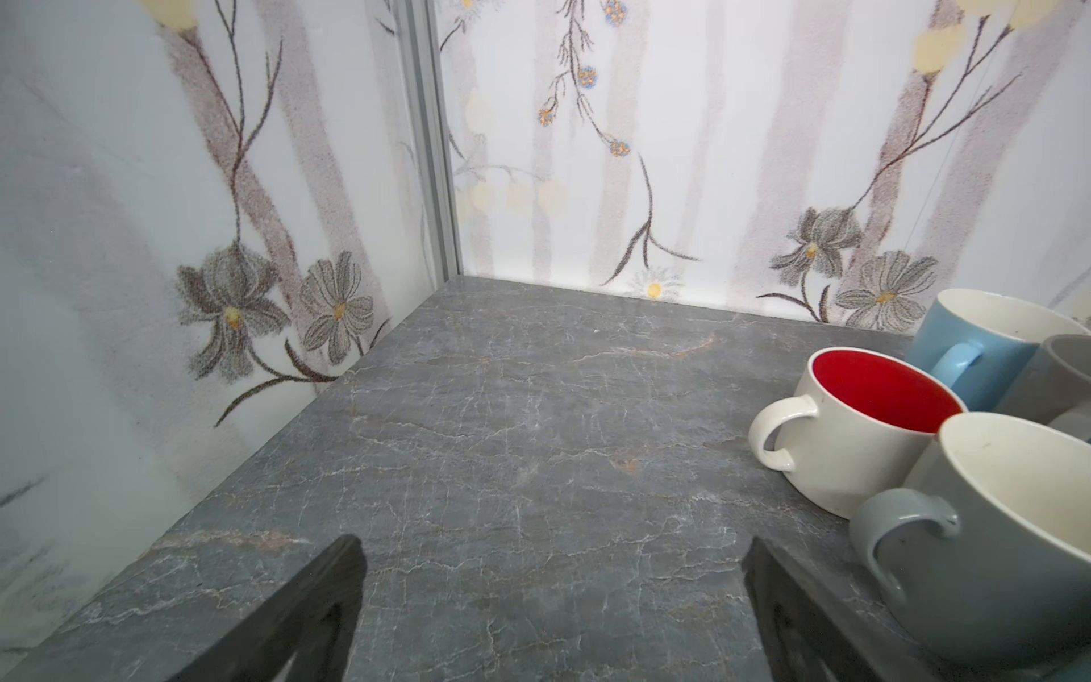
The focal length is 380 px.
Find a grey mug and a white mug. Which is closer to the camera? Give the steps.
Grey mug: pixel (971, 543), depth ~ 16.0 cm
White mug: pixel (861, 418), depth ~ 22.2 cm
Comparison: 16.0 < 22.2
Answer: grey mug
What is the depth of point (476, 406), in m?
0.343
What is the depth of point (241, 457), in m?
0.325
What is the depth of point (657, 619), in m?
0.210
